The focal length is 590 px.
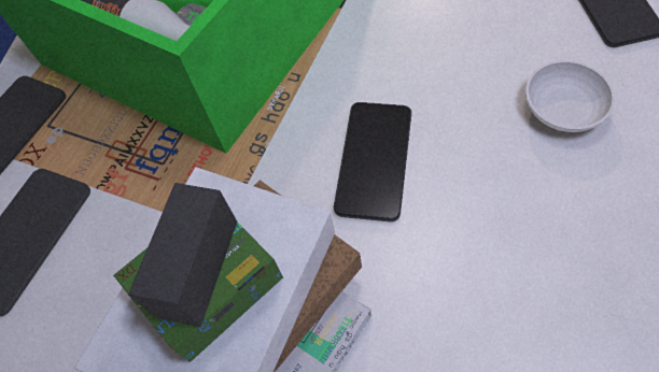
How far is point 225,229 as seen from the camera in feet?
1.481

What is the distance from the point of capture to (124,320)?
0.491 meters

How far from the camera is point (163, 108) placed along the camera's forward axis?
26.50 inches

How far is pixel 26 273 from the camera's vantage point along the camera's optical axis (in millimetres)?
631

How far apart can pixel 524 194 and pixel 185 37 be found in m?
0.379

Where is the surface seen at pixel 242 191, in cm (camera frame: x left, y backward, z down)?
(7.8, -53.7, 0.5)

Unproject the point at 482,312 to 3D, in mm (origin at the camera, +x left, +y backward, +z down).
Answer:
(-148, -569, 122)

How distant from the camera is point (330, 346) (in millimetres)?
547

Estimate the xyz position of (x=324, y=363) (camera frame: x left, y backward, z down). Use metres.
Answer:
(0.004, -0.540, 0.161)

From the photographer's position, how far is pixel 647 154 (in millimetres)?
630

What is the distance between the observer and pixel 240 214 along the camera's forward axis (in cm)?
52.6

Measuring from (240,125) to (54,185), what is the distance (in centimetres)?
21.8

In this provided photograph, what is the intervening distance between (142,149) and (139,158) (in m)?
0.012

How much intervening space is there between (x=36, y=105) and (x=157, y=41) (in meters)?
0.279

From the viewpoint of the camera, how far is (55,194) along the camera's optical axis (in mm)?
675

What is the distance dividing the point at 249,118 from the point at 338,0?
8.29 inches

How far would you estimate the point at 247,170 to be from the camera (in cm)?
67.3
